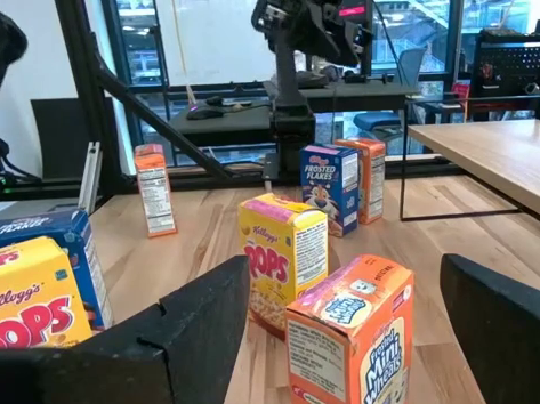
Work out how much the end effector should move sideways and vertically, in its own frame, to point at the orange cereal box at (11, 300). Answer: You'd move 0.208 m to the left and 0.086 m down.
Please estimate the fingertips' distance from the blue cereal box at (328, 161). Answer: The gap is 0.398 m.
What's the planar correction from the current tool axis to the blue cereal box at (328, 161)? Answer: The alignment correction needed for the blue cereal box at (328, 161) in the gripper's own frame is 0.008 m to the right and 0.063 m down.
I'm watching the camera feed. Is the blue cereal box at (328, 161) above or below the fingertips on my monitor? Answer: The blue cereal box at (328, 161) appears above the fingertips in the image.
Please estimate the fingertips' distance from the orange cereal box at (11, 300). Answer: The gap is 0.248 m.
